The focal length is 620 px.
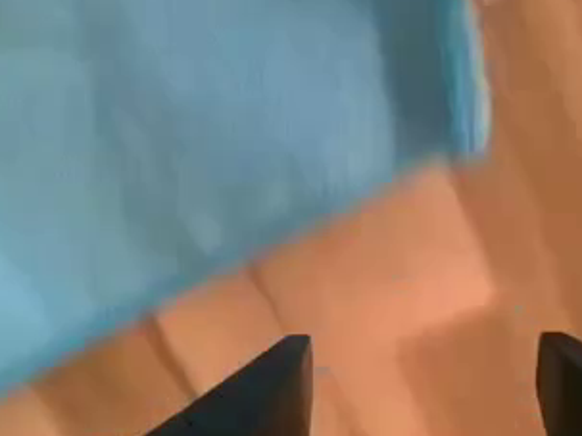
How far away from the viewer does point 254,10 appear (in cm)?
15.5

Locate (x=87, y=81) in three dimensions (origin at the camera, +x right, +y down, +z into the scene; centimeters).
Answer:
(-5.0, -3.4, 16.4)

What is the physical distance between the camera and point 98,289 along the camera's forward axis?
0.17 meters

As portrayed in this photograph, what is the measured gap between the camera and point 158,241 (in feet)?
0.55

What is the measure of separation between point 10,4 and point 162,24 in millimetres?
37

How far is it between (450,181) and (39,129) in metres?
0.10

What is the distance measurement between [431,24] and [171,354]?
4.32 inches

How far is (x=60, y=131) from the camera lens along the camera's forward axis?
167 millimetres

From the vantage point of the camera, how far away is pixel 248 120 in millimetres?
160

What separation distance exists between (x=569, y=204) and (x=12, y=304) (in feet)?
0.49

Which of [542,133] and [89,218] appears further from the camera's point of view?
[89,218]

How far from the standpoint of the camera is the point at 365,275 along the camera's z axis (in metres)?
0.16

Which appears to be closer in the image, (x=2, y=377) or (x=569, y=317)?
(x=569, y=317)

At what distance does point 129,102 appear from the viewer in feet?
0.54

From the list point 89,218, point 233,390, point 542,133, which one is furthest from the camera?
point 89,218

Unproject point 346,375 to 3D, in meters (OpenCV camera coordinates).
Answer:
(0.016, 0.043, 0.168)

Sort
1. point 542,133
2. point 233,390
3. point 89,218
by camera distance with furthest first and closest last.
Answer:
point 89,218, point 542,133, point 233,390

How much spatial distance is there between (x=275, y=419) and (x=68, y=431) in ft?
0.41

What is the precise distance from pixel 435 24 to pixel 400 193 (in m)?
0.04

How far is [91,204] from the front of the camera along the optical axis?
0.556ft

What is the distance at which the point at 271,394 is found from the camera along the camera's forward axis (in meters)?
0.08

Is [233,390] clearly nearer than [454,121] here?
Yes

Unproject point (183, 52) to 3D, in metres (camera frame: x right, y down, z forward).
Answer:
(-0.026, -0.040, 0.159)
